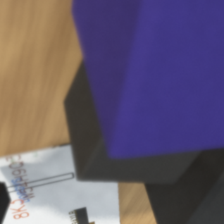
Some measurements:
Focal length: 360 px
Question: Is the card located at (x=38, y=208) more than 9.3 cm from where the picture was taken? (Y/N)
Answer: Y.

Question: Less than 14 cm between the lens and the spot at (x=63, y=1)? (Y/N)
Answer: Y.

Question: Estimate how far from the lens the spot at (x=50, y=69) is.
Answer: About 8.7 cm.

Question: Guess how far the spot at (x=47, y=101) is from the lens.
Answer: About 9.5 cm.

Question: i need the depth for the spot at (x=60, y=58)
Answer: About 8.5 cm.

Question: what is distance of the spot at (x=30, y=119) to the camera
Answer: About 9.8 cm.

